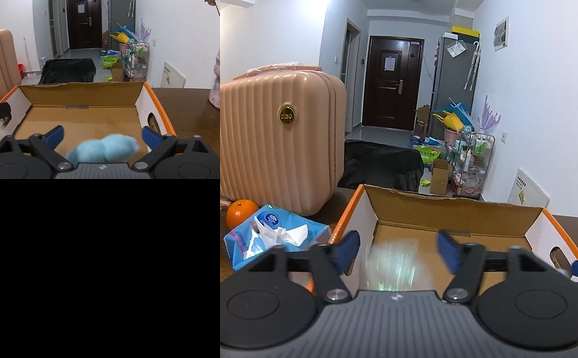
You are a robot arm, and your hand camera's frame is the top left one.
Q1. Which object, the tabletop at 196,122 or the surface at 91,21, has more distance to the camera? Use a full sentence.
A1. Of the tabletop at 196,122 and the surface at 91,21, the more distant from the viewpoint is the surface at 91,21.

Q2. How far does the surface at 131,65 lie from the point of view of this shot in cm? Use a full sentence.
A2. From the viewpoint of this photo, the surface at 131,65 is 187cm away.

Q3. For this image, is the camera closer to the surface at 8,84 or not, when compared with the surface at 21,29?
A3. Yes.

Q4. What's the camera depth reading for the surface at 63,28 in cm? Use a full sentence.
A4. The camera is separated from the surface at 63,28 by 366cm.

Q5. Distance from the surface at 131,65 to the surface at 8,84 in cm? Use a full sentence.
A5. The 3D distance between the surface at 8,84 and the surface at 131,65 comes to 171cm.

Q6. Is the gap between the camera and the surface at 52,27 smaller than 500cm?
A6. Yes.

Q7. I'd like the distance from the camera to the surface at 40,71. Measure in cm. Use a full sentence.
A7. The depth of the surface at 40,71 is 245cm.

